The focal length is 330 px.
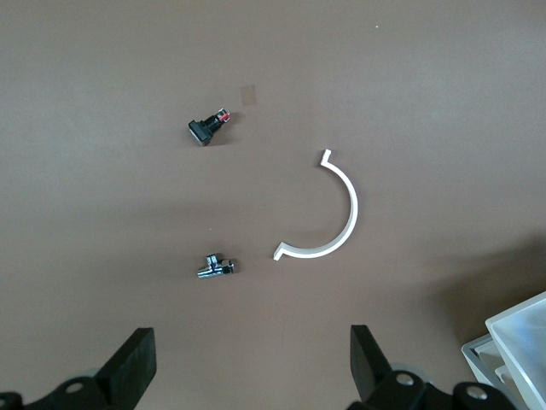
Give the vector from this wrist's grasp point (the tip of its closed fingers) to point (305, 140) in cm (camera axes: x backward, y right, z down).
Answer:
(-35.7, 5.8, -16.9)

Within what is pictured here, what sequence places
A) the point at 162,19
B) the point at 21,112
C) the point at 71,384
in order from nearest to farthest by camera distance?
1. the point at 71,384
2. the point at 162,19
3. the point at 21,112

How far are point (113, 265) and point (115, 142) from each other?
0.212 meters

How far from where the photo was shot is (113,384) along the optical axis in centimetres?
11.4

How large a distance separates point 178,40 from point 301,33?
0.188m

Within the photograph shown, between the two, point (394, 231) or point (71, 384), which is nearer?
point (71, 384)

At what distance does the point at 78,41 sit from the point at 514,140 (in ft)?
2.279

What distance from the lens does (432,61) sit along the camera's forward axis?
491 millimetres

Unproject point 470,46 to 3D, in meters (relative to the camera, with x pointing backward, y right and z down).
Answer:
(-0.485, 0.289, -0.240)

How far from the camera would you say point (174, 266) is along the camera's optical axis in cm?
57.0

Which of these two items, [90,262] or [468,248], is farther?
[90,262]

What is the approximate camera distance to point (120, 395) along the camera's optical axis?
0.388 feet

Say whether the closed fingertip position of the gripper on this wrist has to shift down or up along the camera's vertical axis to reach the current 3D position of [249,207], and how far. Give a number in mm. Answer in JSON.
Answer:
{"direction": "up", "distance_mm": 65}

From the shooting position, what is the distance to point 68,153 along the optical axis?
1.785ft

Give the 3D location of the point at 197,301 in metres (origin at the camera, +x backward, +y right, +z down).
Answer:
(-0.579, -0.137, 0.162)

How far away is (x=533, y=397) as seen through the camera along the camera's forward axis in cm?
39.0

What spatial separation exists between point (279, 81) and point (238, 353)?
469 millimetres

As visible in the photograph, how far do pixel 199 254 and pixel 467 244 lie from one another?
0.445 metres

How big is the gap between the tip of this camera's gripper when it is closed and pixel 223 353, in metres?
0.482

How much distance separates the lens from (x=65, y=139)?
0.540m

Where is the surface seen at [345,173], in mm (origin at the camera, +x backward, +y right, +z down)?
(-527, 112, -55)

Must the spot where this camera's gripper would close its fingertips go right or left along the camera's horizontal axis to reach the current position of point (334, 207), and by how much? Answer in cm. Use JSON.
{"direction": "right", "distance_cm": 10.6}

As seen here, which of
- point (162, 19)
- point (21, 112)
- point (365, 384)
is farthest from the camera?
point (21, 112)

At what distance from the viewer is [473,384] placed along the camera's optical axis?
0.326 ft

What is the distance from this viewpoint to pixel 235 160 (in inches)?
20.94

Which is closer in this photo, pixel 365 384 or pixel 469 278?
pixel 365 384

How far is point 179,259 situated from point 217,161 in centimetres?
18.0
